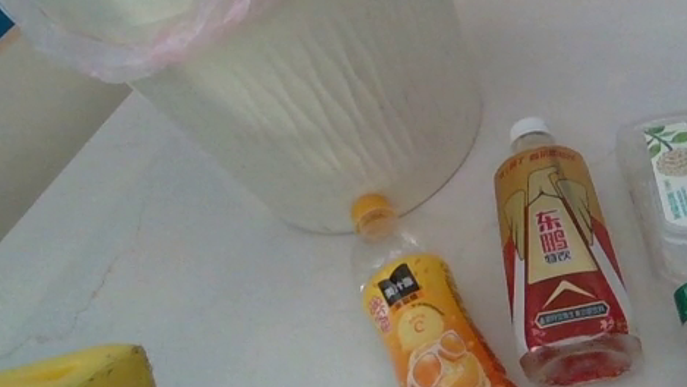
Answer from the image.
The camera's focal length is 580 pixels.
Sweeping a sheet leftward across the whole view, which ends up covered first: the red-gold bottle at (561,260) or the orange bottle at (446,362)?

The red-gold bottle

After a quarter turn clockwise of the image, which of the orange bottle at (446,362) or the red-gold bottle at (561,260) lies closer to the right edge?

The red-gold bottle

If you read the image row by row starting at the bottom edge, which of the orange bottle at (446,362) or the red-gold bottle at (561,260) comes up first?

The orange bottle

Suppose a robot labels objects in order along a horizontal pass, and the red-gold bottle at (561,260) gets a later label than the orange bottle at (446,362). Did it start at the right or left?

Left

